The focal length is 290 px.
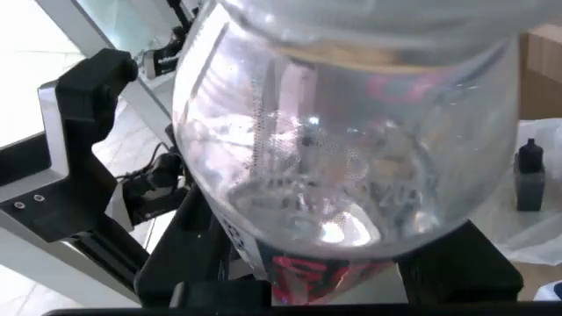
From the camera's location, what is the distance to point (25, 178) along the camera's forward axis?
0.887 feet

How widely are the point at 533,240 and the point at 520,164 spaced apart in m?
0.13

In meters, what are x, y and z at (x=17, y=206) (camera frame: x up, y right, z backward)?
(-0.048, -0.256, -0.277)

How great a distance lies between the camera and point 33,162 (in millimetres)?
268

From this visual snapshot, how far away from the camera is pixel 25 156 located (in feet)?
0.88

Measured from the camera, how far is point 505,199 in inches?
21.54

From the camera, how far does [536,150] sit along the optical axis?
45.8 centimetres

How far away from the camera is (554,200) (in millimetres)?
496

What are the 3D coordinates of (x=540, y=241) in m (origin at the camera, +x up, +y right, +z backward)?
(-0.141, 0.433, -0.473)

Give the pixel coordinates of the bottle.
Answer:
[342, 150]

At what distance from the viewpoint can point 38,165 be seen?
0.883 ft

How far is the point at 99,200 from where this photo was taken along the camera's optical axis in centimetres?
31.5
